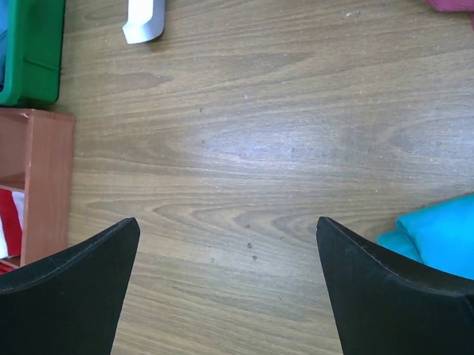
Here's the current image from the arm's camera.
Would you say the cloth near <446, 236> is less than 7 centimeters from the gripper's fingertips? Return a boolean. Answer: false
